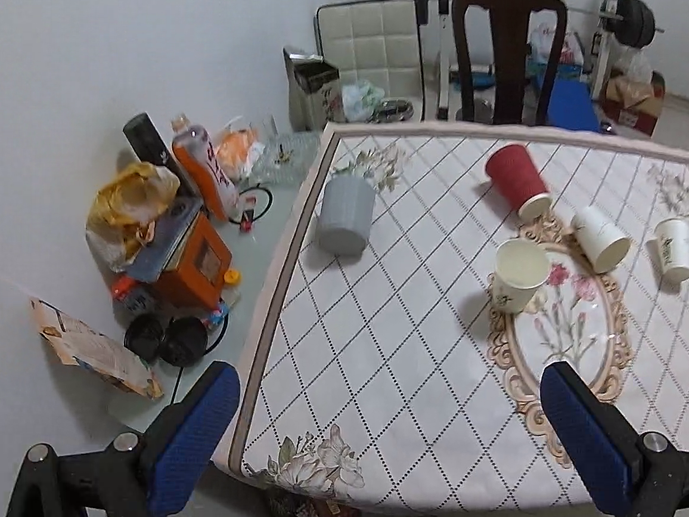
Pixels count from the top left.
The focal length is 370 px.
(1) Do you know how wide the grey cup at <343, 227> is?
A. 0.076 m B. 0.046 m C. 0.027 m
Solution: A
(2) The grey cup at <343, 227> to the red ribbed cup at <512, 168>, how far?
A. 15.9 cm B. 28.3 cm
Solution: B
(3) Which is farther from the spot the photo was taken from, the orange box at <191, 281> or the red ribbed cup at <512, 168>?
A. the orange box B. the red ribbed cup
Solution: B
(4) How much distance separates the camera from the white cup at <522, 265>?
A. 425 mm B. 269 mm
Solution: A
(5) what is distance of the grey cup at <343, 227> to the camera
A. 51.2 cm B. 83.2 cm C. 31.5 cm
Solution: A
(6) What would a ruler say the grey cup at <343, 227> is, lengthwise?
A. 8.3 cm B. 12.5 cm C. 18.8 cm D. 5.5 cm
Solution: B
